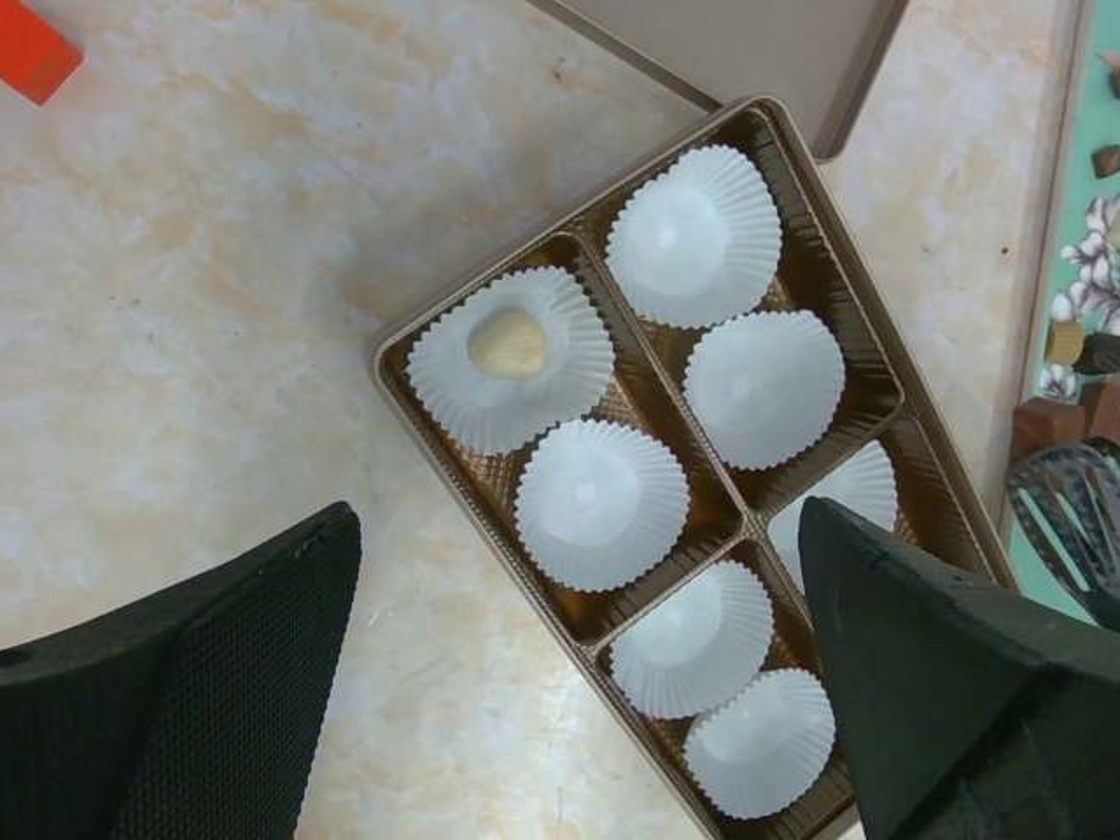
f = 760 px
Pick the item nearer the photo's right edge: the red block located at <39, 56> or the paper cup located at <606, 490>?
Answer: the paper cup
Approaching the paper cup located at <606, 490> to sweep it over to the red block located at <39, 56>: come at it from the right or left, in camera terms?
Answer: right
